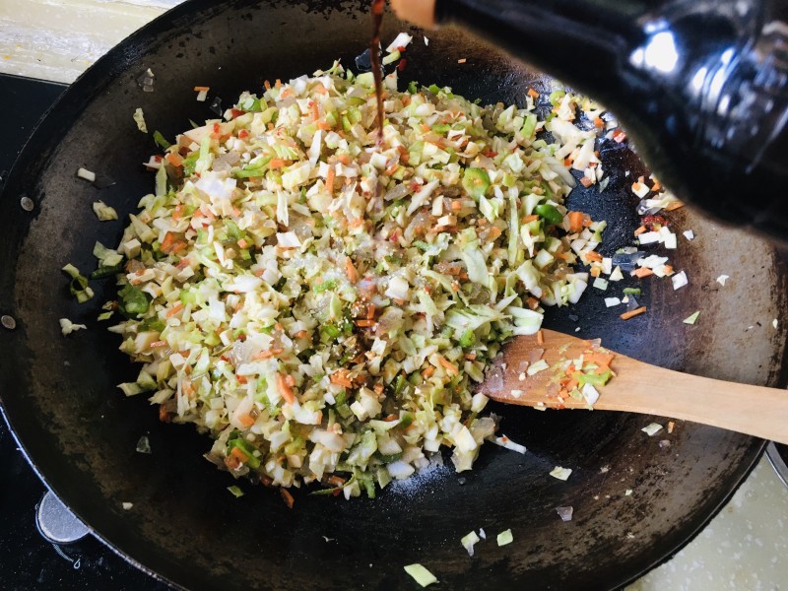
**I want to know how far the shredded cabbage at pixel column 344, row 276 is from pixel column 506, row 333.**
Close to 2.9 inches.

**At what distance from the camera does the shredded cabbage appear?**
I'd estimate 14.7 inches.

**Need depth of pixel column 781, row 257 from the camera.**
I'd estimate 14.1 inches.

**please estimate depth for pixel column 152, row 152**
Estimated at 16.1 inches.

